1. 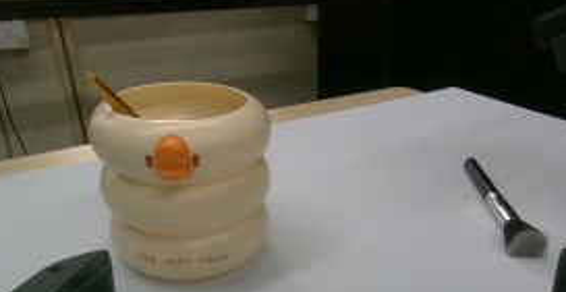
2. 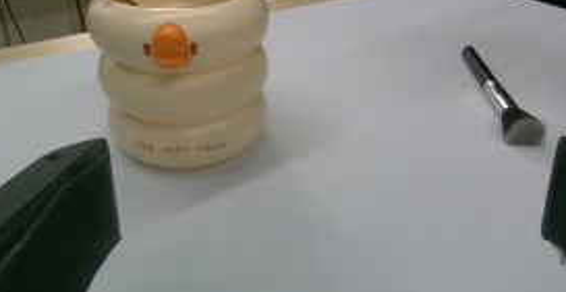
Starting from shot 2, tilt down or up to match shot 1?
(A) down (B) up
B
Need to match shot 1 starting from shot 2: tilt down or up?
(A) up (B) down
A
